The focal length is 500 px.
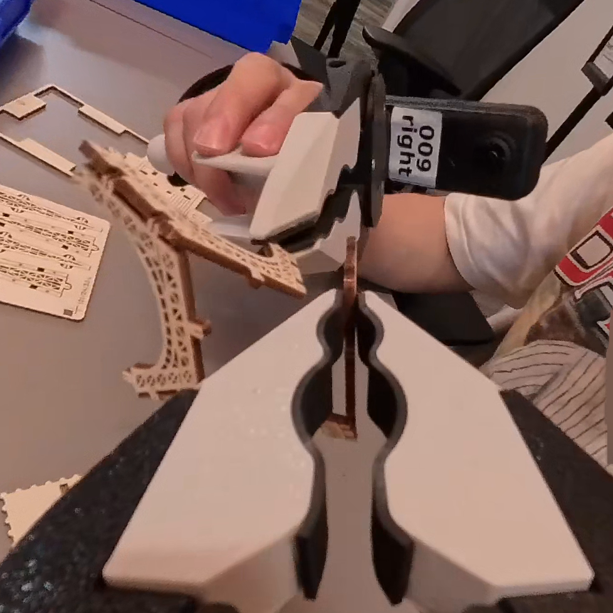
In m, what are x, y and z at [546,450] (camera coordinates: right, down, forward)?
(0.040, 0.024, 0.078)

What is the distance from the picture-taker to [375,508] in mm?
72

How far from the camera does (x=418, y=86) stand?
106.9 cm

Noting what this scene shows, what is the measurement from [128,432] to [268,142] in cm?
16.1

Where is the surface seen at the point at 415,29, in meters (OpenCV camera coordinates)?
(0.305, -0.734, 1.408)

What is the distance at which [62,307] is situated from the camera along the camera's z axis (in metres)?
0.295

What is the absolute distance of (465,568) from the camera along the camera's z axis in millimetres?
61

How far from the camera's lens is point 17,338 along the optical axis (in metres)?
0.271

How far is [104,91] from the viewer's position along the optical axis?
0.467 meters

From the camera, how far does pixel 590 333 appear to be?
1.144ft

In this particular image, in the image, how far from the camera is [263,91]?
0.739ft

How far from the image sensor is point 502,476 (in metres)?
0.074

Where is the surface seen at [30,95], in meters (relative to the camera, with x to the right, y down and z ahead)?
(-0.197, -0.150, 0.405)

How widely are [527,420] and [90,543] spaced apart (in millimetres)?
71
